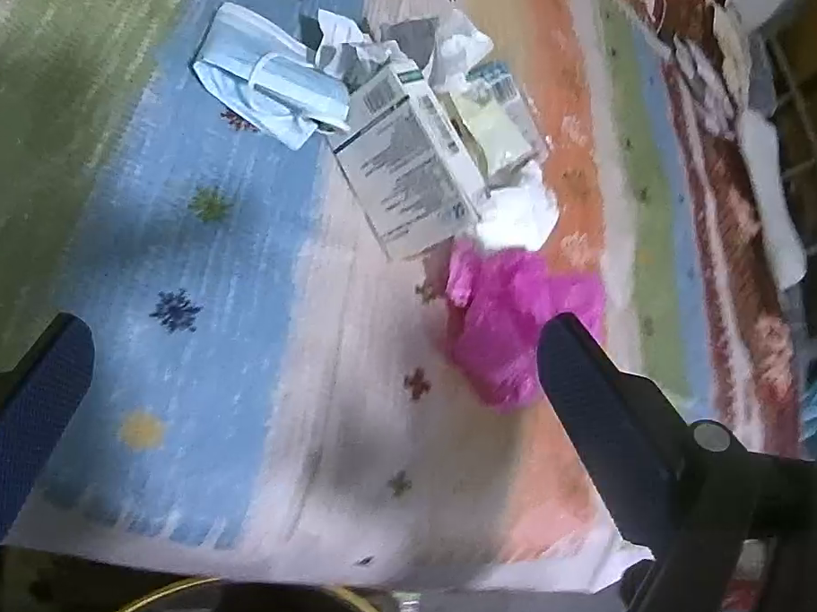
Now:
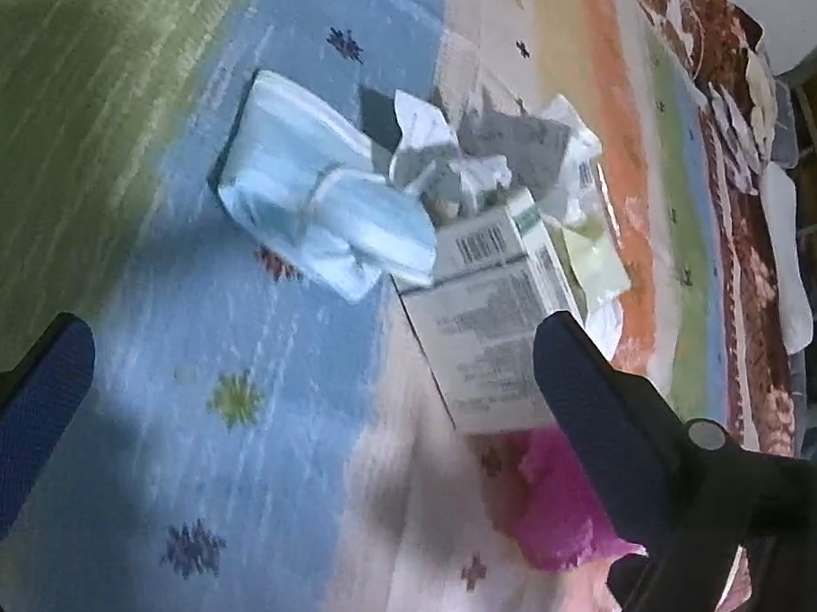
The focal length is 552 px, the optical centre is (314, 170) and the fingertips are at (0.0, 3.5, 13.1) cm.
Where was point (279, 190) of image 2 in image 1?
[233, 63]
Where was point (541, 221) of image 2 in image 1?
[425, 82]
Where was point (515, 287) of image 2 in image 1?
[406, 123]
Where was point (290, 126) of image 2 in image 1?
[245, 33]
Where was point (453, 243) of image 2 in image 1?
[361, 100]
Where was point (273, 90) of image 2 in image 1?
[233, 14]
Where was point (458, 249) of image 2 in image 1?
[365, 103]
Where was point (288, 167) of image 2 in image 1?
[239, 50]
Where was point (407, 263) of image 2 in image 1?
[326, 111]
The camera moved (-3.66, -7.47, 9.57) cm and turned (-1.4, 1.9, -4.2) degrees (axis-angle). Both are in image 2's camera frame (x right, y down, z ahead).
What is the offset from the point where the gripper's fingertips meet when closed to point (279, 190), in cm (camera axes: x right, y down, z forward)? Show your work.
In image 1: (233, 63)
Lens distortion: small
With the camera's turn undone = (233, 63) rotated by (1.4, -1.9, 4.2) degrees = (222, 42)
Disparity in y = 42 - 190 = -148 px
Pixels from centre = 42 - 170 = -128 px
Depth = (focal length × move down - pixels from centre × move ahead) / disparity = (552 × (-7.47) - (-128) × 9.57) / (-148) = (-4123.44 - (-1224.96)) / (-148) = -2898.48 / (-148) = 19.6 cm
Right of the camera = (x - centre x) × depth / focal length = (279 - 314) × 19.6 / 552 = -1.2 cm
Down from the camera = (y - centre y) × depth / focal length = (190 - 170) × 19.6 / 552 = 0.7 cm
Offset = (right, down, depth) - fingertips = (-1.2, 0.7, 19.6) - (0.0, 3.5, 13.1) = (-1.2, -2.8, 6.5) cm
Would closing now pinch that exact spot? no
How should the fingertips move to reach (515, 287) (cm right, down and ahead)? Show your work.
In image 1: (406, 123)
Lens distortion: small
With the camera's turn undone = (406, 123) rotated by (1.4, -1.9, 4.2) degrees = (391, 116)
Disparity in y = 116 - 287 = -171 px
Pixels from centre = 116 - 170 = -54 px
Depth = (focal length × move down - pixels from centre × move ahead) / disparity = (552 × (-7.47) - (-54) × 9.57) / (-171) = (-4123.44 - (-516.78)) / (-171) = -3606.66 / (-171) = 21.1 cm
Right of the camera ≈ 8.2 cm
Down from the camera ≈ 4.8 cm
Offset = (right, down, depth) - fingertips = (8.2, 4.8, 21.1) - (0.0, 3.5, 13.1) = (8.2, 1.3, 8.0) cm
Would closing now pinch that exact spot? no
